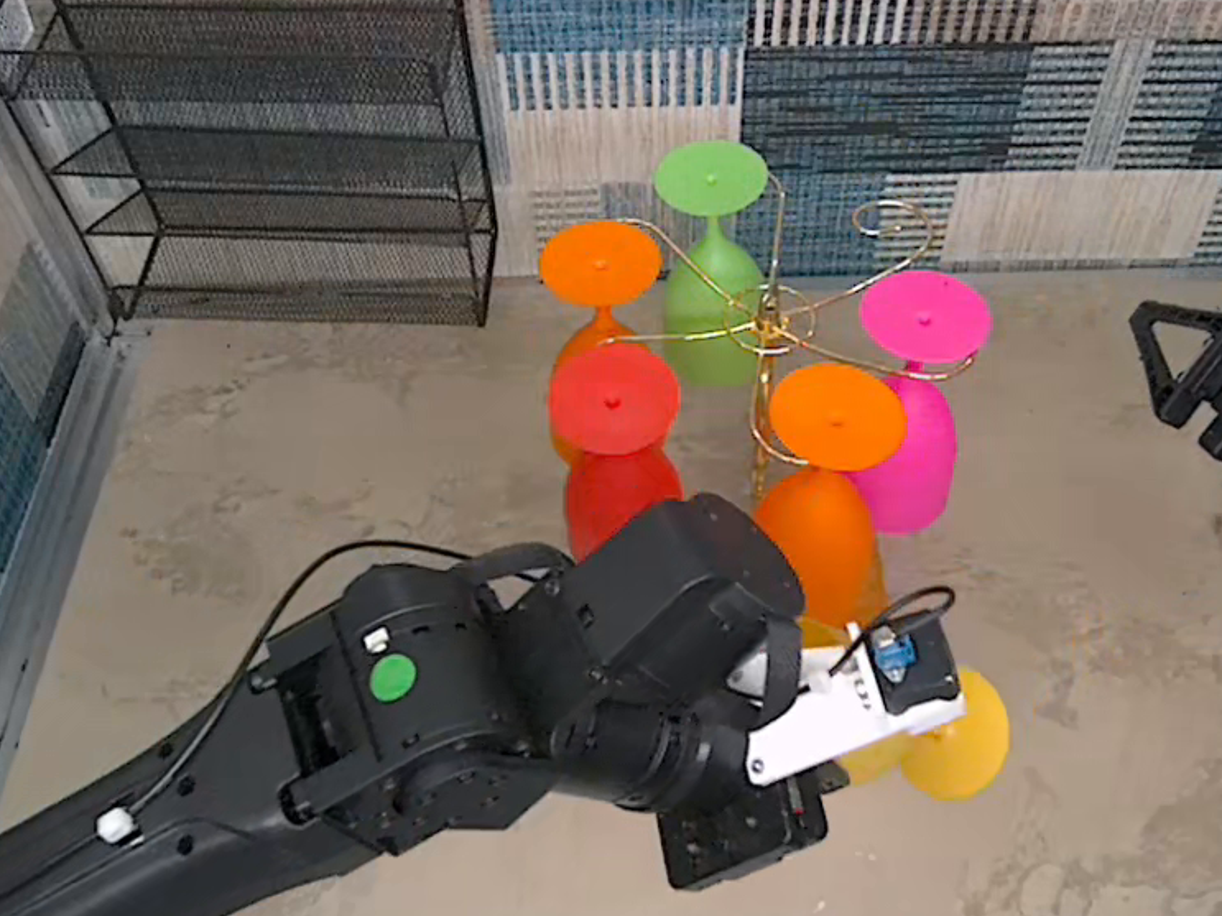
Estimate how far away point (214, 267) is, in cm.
123.6
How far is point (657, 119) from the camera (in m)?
1.13
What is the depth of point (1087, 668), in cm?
97.3
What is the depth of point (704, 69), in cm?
109.6
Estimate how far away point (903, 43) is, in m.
1.08
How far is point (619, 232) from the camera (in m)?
0.80
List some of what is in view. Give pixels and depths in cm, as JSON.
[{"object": "green wine glass", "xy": [711, 337], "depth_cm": 77.3}, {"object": "black wire mesh shelf", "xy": [245, 135], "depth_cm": 112.7}]
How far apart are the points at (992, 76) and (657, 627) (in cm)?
83.7
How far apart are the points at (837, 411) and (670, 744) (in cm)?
27.5
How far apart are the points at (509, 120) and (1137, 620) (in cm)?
68.6
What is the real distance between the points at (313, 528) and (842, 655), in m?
0.69
